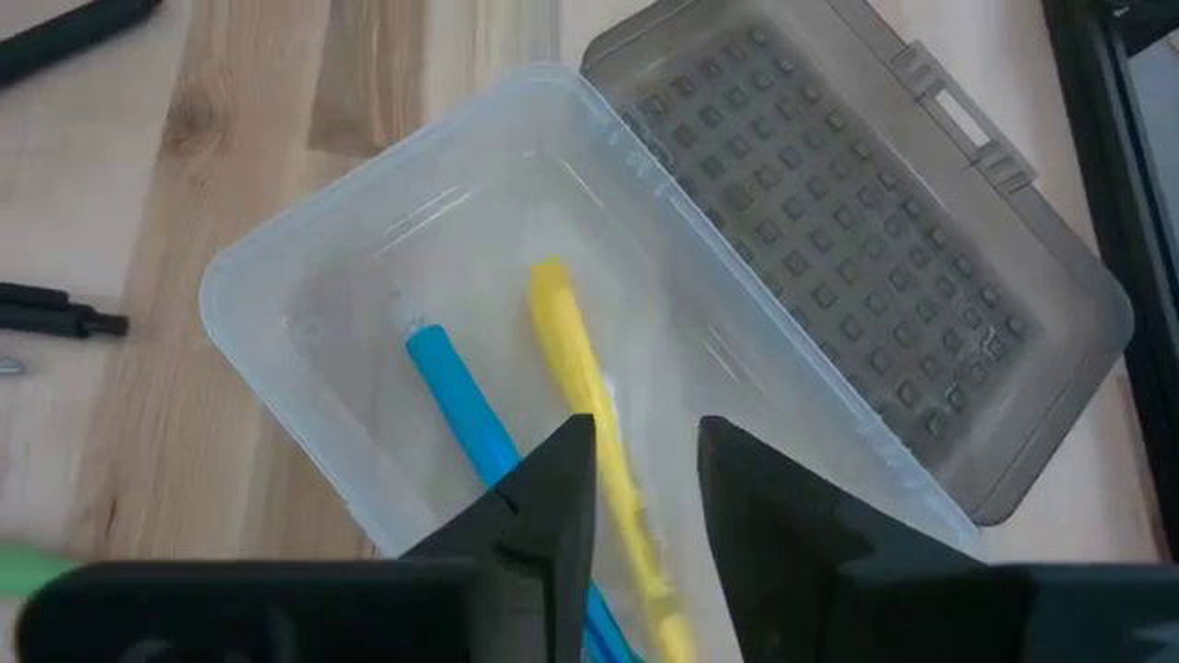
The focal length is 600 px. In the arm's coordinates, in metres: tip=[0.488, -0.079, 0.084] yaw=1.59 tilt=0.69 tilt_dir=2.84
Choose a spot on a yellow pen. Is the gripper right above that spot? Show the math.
Yellow pen: at (573, 352)
Spot straight below the gripper: (551, 471)
Offset right in the image ≈ 0.005 m
Offset up in the image ≈ 0.038 m
Image right, in the arm's axes = (cos(yaw), sin(yaw)) = (cos(1.59), sin(1.59)) = (-0.019, 1.000)
Image up, in the arm's axes = (-sin(yaw), cos(yaw)) = (-1.000, -0.019)
Move = offset right × image right + offset up × image up = 0.005 × (-0.019, 1.000) + 0.038 × (-1.000, -0.019) = (-0.038, 0.004) m
Goal = tip + move = (0.488, -0.079) + (-0.038, 0.004) = (0.450, -0.075) m
Length of the move = √((-0.038)² + 0.004²) = 0.038 m
Lined up (within 0.02 m)? 0.038 ≥ 0.02, so no
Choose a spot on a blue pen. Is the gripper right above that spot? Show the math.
Blue pen: at (468, 415)
Spot straight below the gripper: (551, 471)
Offset right in the image ≈ -0.028 m
Offset up in the image ≈ 0.015 m
Image right, in the arm's axes = (cos(yaw), sin(yaw)) = (cos(1.59), sin(1.59)) = (-0.019, 1.000)
Image up, in the arm's axes = (-sin(yaw), cos(yaw)) = (-1.000, -0.019)
Move = offset right × image right + offset up × image up = -0.028 × (-0.019, 1.000) + 0.015 × (-1.000, -0.019) = (-0.014, -0.028) m
Goal = tip + move = (0.488, -0.079) + (-0.014, -0.028) = (0.474, -0.107) m
Length of the move = √((-0.014)² + (-0.028)²) = 0.031 m
Lined up (within 0.02 m)? 0.031 ≥ 0.02, so no
